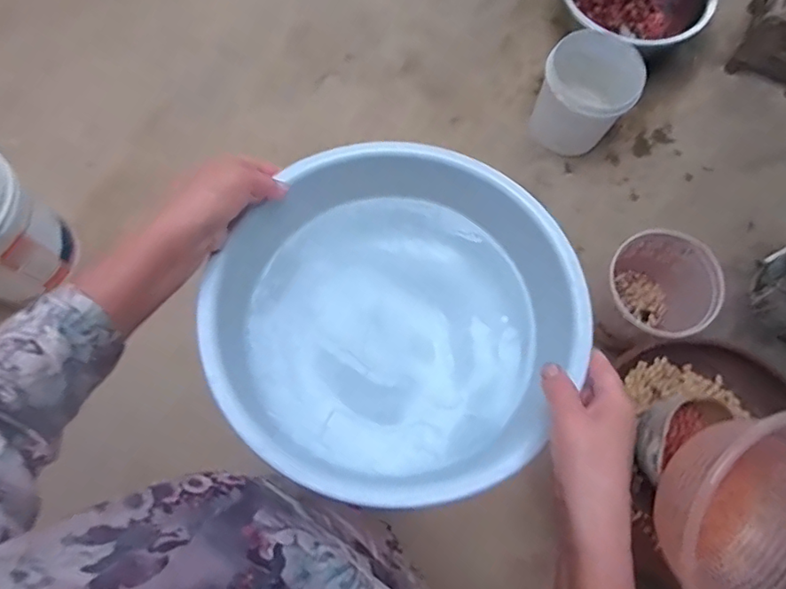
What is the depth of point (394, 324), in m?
0.428
